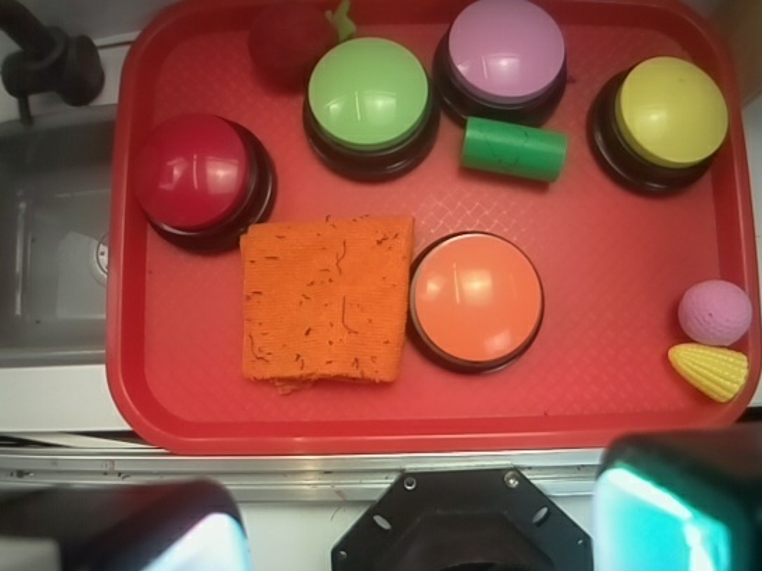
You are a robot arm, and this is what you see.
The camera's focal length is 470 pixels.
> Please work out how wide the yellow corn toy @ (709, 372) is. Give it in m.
Approx. 0.03 m
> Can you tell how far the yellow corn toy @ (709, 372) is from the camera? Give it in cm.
Approx. 27 cm
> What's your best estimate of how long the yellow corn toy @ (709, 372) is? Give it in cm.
Approx. 4 cm
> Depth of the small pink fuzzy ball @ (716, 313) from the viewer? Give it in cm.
Approx. 26 cm
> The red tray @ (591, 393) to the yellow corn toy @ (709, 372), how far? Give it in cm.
Approx. 7 cm
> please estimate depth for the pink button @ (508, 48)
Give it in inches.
Approx. 10 in
